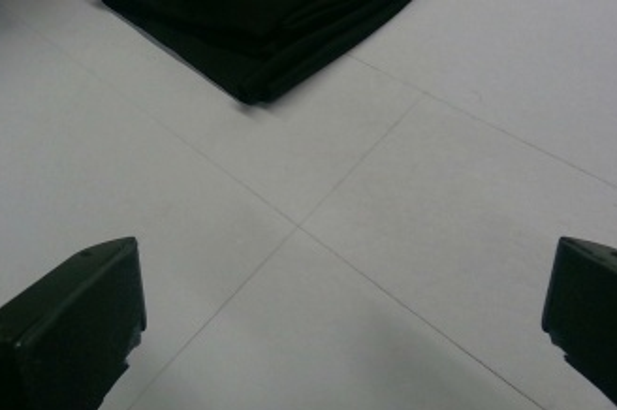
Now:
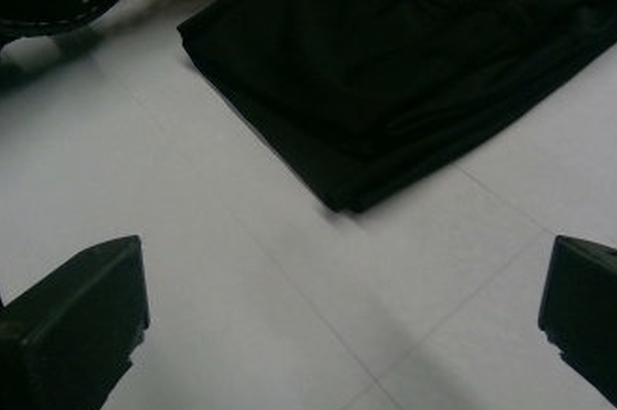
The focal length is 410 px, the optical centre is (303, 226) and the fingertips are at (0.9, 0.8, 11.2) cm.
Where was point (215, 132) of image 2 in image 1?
[132, 59]
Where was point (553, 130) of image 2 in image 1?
[427, 17]
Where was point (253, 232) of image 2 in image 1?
[179, 134]
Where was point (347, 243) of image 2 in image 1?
[263, 128]
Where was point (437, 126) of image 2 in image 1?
[327, 20]
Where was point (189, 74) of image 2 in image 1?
[99, 12]
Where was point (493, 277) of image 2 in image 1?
[386, 134]
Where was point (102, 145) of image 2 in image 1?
[22, 85]
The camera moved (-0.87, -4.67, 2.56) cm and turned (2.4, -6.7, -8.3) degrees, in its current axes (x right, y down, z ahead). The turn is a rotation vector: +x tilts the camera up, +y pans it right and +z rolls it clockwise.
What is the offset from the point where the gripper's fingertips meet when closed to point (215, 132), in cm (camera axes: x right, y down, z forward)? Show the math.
In image 1: (132, 59)
Lens distortion: small
Without the rotation = (132, 59) rotated by (-2.4, 6.7, 8.3) degrees = (211, 66)
Disparity in y = 66 - 132 = -66 px
Pixels from centre = 66 - 226 = -160 px
Depth = (focal length × move down - pixels from centre × move ahead) / disparity = (410 × (-4.67) - (-160) × 2.56) / (-66) = (-1914.7 - (-409.6)) / (-66) = -1505.1 / (-66) = 22.8 cm
Right of the camera = (x - centre x) × depth / focal length = (215 - 303) × 22.8 / 410 = -4.9 cm
Down from the camera = (y - centre y) × depth / focal length = (132 - 226) × 22.8 / 410 = -5.2 cm
Offset = (right, down, depth) - fingertips = (-4.9, -5.2, 22.8) - (0.9, 0.8, 11.2) = (-5.8, -6.0, 11.6) cm
If I closed now, would that point be between the fingertips? no
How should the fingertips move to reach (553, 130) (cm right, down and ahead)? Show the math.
In image 1: (427, 17)
Lens distortion: small
Without the rotation = (427, 17) rotated by (-2.4, 6.7, 8.3) degrees = (507, 53)
Disparity in y = 53 - 130 = -77 px
Pixels from centre = 53 - 226 = -173 px
Depth = (focal length × move down - pixels from centre × move ahead) / disparity = (410 × (-4.67) - (-173) × 2.56) / (-77) = (-1914.7 - (-442.88)) / (-77) = -1471.82 / (-77) = 19.1 cm
Right of the camera ≈ 11.8 cm
Down from the camera ≈ -4.5 cm
Offset = (right, down, depth) - fingertips = (11.8, -4.5, 19.1) - (0.9, 0.8, 11.2) = (10.9, -5.3, 7.9) cm
If I closed now, would that point be between the fingertips? no
